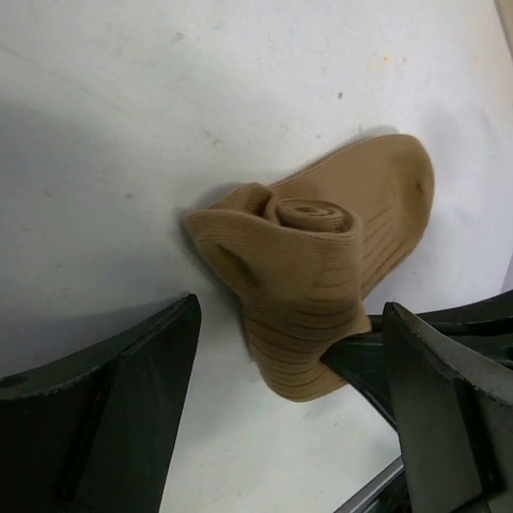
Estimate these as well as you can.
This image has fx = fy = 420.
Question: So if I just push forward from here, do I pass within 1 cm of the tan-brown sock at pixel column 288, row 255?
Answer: No

